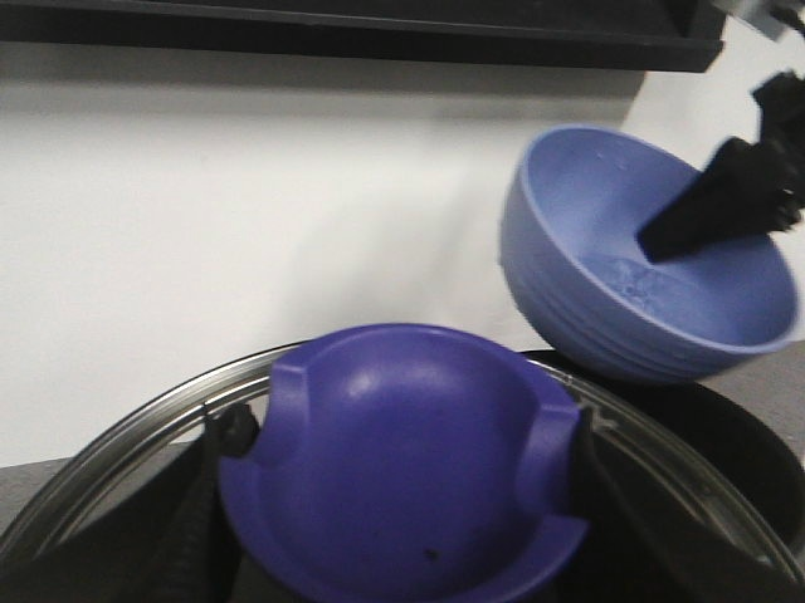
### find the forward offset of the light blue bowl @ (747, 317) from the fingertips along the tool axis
18.9 cm

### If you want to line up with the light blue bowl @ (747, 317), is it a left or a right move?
Right

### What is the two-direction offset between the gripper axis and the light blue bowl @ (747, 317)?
17.7 cm right; 5.8 cm down

